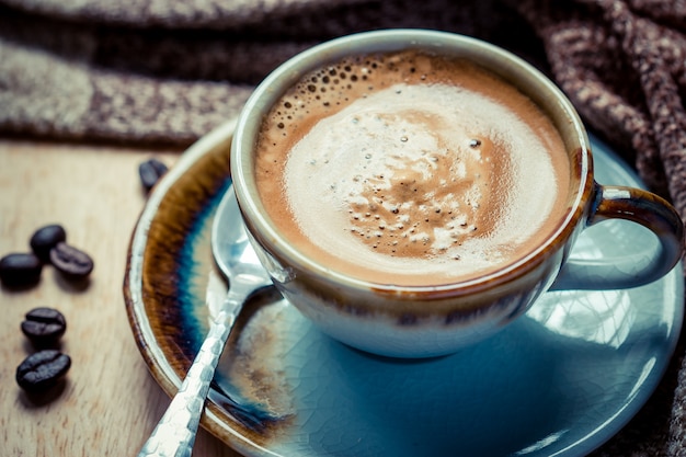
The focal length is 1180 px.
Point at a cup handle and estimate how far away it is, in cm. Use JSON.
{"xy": [615, 266], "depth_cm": 24.8}
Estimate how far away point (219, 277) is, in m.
0.269
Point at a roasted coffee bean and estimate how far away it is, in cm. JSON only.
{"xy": [42, 369], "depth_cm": 26.2}
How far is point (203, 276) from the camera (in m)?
0.269
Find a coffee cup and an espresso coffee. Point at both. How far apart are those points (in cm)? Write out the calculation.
Coffee cup: at (425, 191), depth ≈ 24.6 cm
Espresso coffee: at (411, 169), depth ≈ 25.0 cm
Gap in the image plane ≈ 0.5 cm
Depth gap = 25.0 - 24.6 = 0.4 cm
Straight-line distance = sqrt(gap in the image plane^2 + depth gap^2) = sqrt(0.5^2 + 0.4^2) = 0.6 cm
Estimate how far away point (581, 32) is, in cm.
31.3
